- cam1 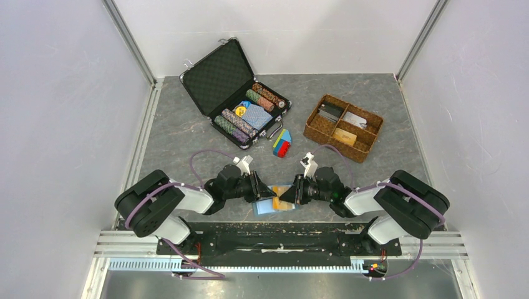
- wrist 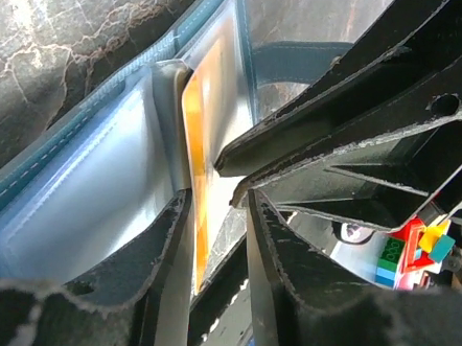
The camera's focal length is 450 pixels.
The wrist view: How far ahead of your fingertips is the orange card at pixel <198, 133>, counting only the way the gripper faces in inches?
Approximately 0.8 inches.
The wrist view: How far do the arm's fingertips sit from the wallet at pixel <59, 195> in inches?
The wallet at pixel <59, 195> is 2.1 inches away.
